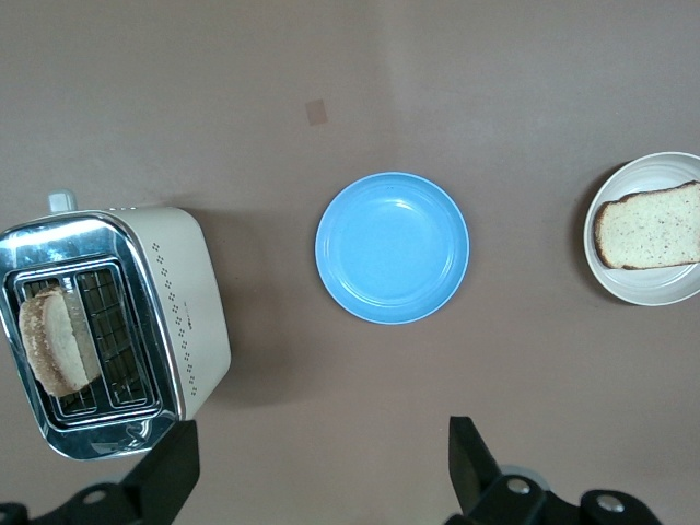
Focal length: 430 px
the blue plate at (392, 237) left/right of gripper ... right
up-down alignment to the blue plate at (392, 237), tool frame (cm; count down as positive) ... -6.6
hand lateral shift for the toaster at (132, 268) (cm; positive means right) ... -19.8
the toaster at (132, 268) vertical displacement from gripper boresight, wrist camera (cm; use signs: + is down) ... -4.0
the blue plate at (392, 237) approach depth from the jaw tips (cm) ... 40.7
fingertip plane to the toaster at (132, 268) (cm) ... 23.8
